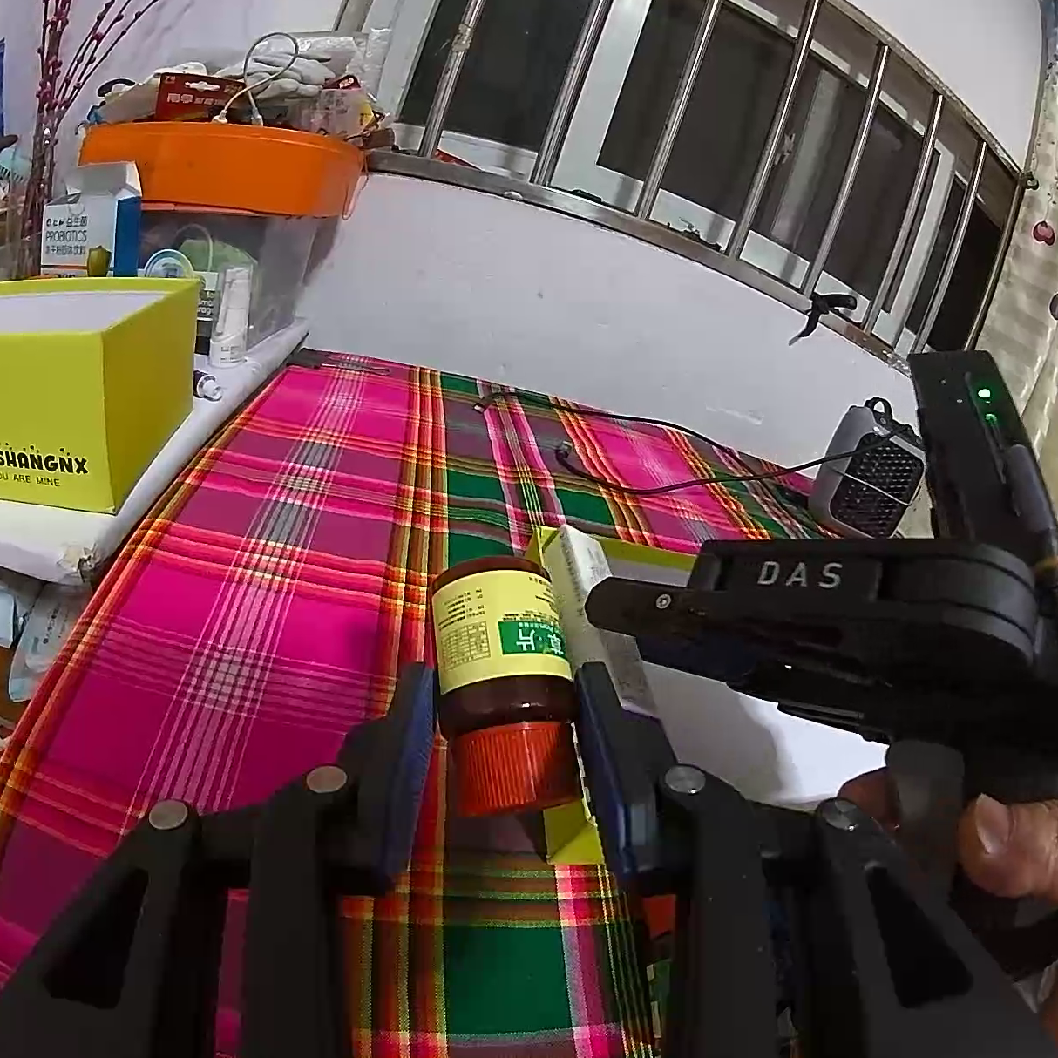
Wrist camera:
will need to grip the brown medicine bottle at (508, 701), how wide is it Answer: Probably around 2.9 cm.
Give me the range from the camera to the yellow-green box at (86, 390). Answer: Depth: 18.5 cm.
